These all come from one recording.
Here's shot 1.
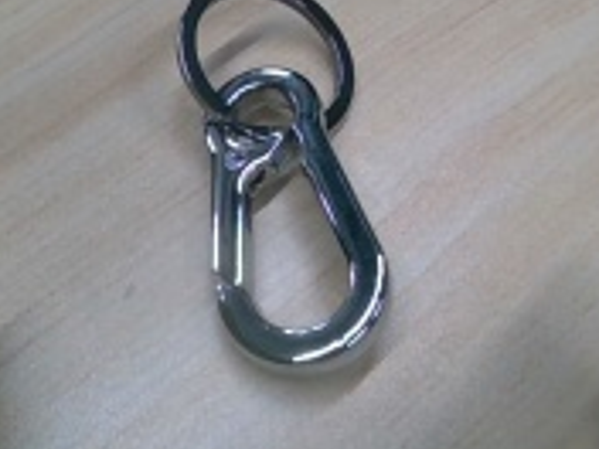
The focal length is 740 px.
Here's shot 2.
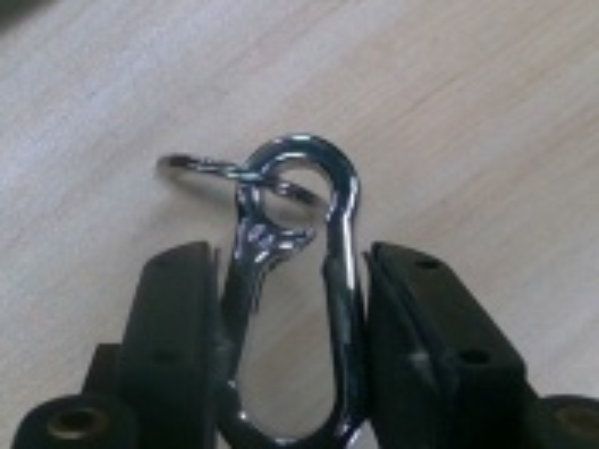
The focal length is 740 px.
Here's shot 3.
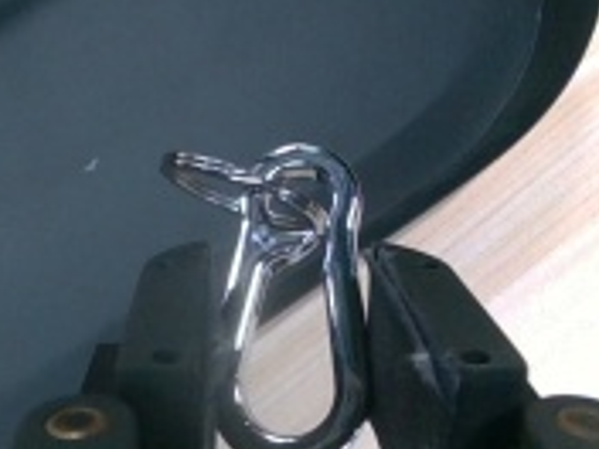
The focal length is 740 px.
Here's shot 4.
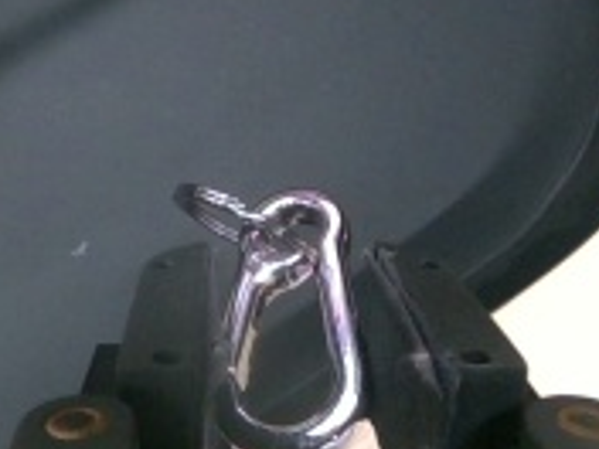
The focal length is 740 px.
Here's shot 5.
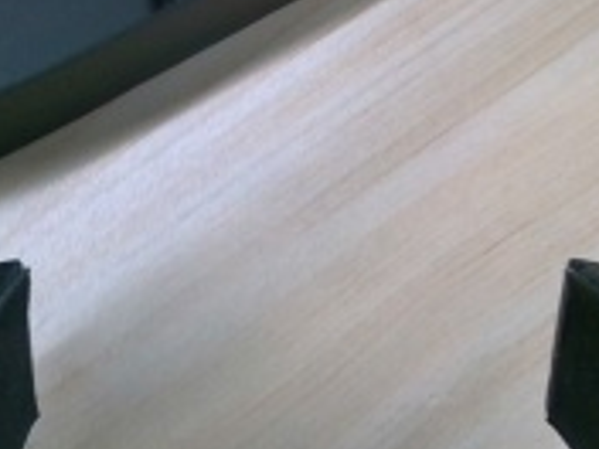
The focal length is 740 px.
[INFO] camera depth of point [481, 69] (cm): 17
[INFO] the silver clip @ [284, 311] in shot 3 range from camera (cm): 21
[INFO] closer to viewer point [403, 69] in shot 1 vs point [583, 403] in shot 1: point [583, 403] in shot 1
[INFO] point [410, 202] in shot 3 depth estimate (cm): 22
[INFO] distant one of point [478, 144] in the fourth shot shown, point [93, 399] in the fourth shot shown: point [478, 144] in the fourth shot shown
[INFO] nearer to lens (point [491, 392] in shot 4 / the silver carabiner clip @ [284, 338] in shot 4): point [491, 392] in shot 4
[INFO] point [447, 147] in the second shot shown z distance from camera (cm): 15
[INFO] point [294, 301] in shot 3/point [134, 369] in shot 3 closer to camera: point [134, 369] in shot 3
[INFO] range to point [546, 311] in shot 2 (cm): 16
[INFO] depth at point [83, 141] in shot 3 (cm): 20
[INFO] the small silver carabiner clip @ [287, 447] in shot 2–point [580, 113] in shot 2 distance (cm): 10
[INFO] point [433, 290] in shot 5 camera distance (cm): 15
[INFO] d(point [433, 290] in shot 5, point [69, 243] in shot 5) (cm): 7
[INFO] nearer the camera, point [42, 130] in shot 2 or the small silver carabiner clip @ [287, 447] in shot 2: small silver carabiner clip @ [287, 447] in shot 2
